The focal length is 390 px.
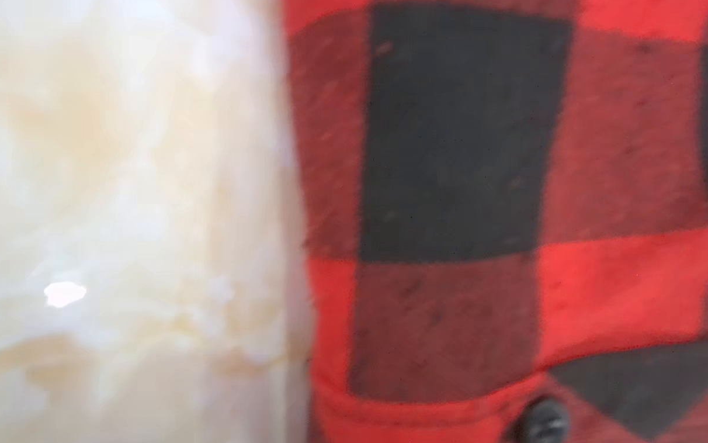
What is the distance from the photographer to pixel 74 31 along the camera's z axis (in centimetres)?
7.4

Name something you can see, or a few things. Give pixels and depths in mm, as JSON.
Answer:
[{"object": "dark button", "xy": [540, 427], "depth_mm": 84}]

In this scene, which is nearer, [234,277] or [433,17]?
[433,17]

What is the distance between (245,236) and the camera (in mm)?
89

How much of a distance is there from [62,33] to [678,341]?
14.8 centimetres

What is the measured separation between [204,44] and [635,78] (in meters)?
0.085

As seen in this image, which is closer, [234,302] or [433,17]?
[433,17]

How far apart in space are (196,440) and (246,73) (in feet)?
0.269

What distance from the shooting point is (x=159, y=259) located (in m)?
0.084

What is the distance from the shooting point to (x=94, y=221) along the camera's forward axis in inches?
3.11

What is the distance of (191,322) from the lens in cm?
8.8

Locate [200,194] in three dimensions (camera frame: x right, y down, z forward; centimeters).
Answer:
(-3.4, -0.5, 8.5)

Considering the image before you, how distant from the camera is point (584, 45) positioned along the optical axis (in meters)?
0.077

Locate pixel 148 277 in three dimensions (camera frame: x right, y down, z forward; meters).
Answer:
(-0.046, 0.012, 0.084)

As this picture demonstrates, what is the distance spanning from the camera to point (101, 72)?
76 millimetres

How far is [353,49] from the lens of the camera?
0.228 feet

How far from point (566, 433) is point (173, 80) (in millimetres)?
111
